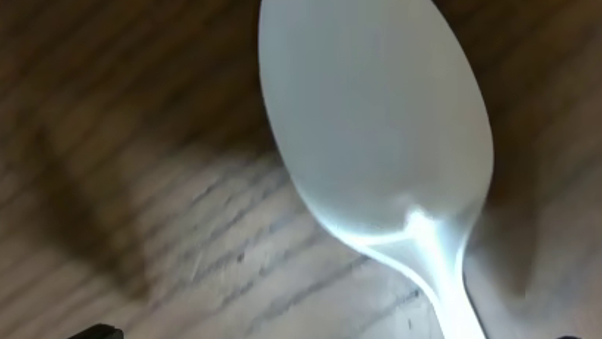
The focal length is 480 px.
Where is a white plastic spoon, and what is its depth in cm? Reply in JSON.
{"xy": [373, 123], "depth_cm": 8.4}
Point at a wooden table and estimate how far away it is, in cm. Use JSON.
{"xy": [28, 93], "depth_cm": 8.6}
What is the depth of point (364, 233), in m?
0.10
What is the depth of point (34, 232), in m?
0.10
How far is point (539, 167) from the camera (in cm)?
9.2
